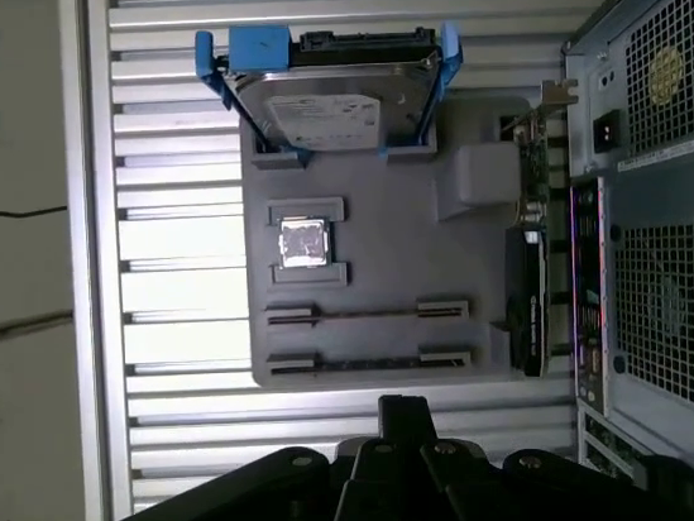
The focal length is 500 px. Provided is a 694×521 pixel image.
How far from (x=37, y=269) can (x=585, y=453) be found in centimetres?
120.1

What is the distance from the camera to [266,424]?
1.250 feet

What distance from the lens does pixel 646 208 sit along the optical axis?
26.4 centimetres

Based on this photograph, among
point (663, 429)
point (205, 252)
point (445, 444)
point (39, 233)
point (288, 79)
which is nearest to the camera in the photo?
point (445, 444)

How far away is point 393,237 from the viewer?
14.45 inches

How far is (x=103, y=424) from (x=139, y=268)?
12.2 centimetres

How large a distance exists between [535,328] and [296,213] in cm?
17.9

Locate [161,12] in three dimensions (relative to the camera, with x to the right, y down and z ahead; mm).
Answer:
(-140, -187, 378)

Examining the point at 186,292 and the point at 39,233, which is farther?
the point at 39,233

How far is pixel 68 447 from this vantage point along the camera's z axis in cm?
116.3

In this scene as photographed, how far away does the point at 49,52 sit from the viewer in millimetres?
1169

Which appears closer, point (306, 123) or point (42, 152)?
point (306, 123)

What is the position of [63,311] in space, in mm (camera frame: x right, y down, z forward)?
(-647, 117, 1164)

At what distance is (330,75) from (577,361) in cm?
26.9

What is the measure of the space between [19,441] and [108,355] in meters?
1.023

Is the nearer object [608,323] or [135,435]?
[608,323]

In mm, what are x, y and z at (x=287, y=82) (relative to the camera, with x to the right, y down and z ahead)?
(-27, -82, 231)

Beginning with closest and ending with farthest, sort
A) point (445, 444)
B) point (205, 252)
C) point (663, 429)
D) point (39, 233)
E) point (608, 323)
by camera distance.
point (445, 444) < point (663, 429) < point (608, 323) < point (205, 252) < point (39, 233)

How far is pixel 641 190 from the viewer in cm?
26.9

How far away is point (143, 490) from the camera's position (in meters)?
0.385

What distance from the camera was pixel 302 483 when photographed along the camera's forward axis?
0.329 ft

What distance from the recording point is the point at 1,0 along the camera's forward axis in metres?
1.169

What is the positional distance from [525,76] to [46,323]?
3.867 ft
